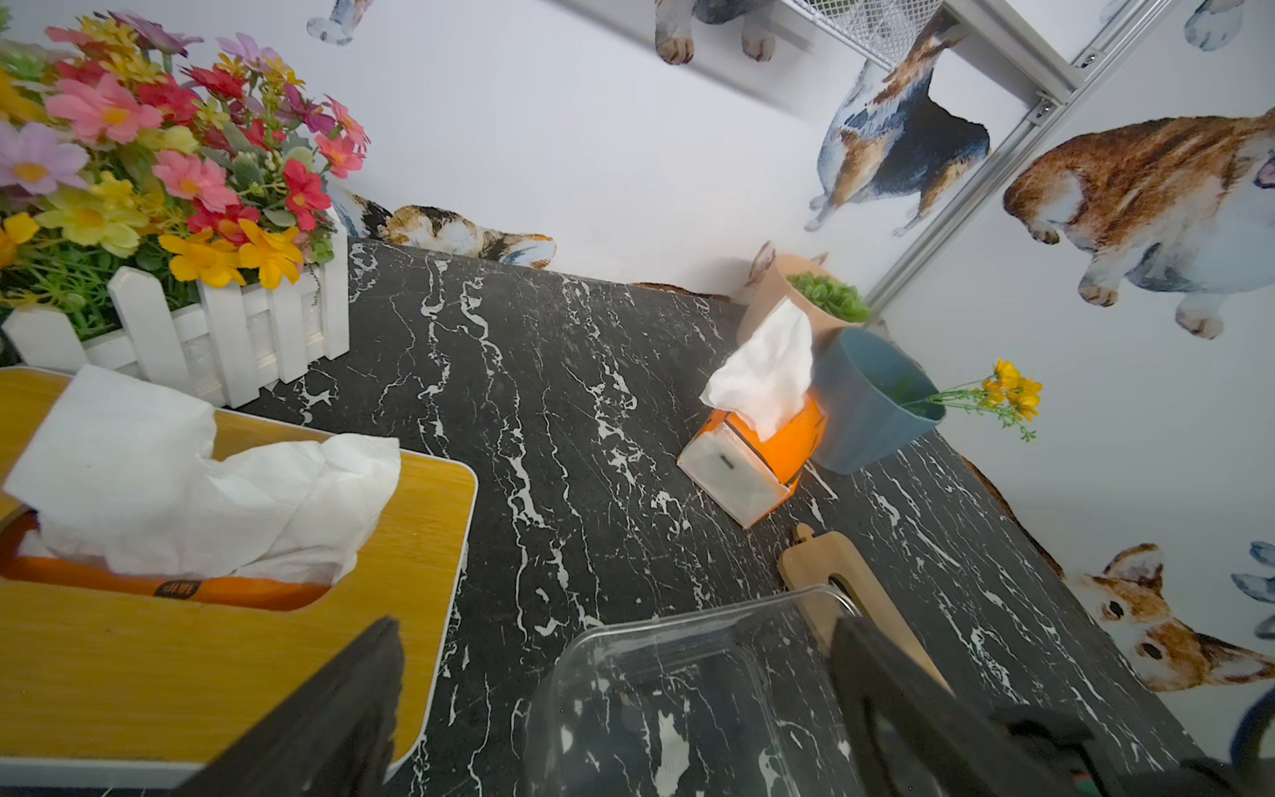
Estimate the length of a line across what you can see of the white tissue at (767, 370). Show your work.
Actual size ≈ 7.8 cm
Opposite edges: (741, 346), (803, 403)
Size in the image = √((803 − 741)² + (403 − 346)²) = 84 px
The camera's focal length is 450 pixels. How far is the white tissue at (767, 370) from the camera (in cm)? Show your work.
Distance from the camera = focal length × actual size ÷ size in the image = 450 × 7.8 ÷ 84 = 41.8 cm
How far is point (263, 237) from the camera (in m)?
0.226
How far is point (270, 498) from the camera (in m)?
0.168
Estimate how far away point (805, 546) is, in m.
0.438
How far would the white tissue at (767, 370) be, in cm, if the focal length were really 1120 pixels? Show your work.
Distance from the camera = focal length × actual size ÷ size in the image = 1120 × 7.8 ÷ 84 = 104.0 cm
